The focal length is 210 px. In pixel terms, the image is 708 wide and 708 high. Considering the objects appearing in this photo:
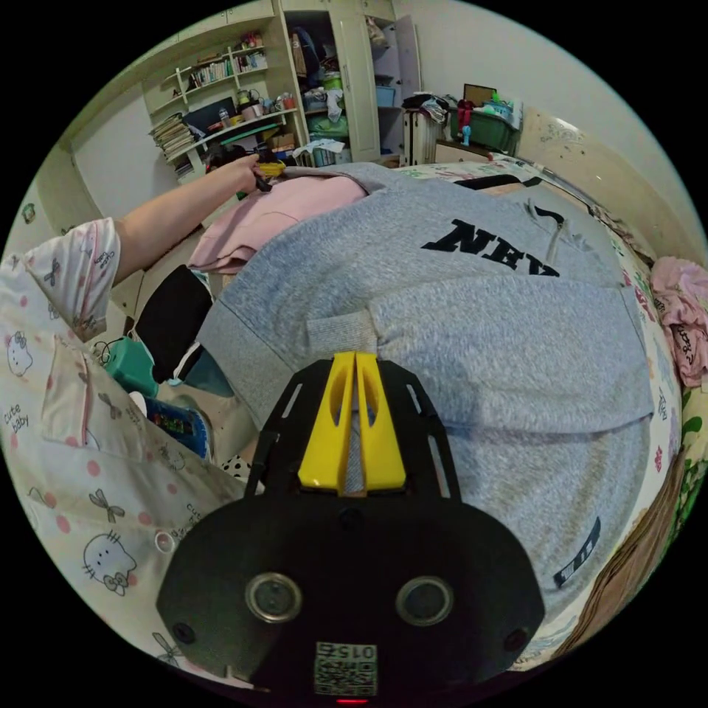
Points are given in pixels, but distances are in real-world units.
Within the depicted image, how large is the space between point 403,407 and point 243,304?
0.244 meters

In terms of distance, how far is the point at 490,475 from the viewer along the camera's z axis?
14.0 centimetres

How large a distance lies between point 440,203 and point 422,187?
0.272 feet

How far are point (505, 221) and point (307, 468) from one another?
52.8 cm

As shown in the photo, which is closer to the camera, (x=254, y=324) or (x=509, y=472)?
(x=509, y=472)

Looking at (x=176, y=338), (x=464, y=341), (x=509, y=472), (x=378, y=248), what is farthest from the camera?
(x=176, y=338)

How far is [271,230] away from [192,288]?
1.728ft

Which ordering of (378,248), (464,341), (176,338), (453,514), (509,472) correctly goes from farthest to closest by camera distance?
1. (176,338)
2. (378,248)
3. (464,341)
4. (509,472)
5. (453,514)

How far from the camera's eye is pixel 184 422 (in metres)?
0.597

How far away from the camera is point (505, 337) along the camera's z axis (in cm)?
19.7

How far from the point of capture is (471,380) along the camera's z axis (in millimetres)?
176

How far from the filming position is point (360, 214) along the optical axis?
31.4 cm

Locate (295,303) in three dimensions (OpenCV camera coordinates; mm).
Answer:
(-72, -68, 239)

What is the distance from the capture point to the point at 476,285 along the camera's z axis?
0.230m

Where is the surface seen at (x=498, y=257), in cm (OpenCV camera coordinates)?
(22.0, -15.7, 25.4)

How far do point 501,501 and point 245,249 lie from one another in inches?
18.31

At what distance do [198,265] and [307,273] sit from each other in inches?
11.94

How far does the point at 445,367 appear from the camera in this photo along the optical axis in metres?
0.182

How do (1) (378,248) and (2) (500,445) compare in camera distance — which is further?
(1) (378,248)

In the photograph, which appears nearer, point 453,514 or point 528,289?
point 453,514

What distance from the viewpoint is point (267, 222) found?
298 mm

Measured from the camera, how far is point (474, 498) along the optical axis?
13.3 cm

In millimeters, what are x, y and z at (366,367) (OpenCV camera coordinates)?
(6, 4, 109)
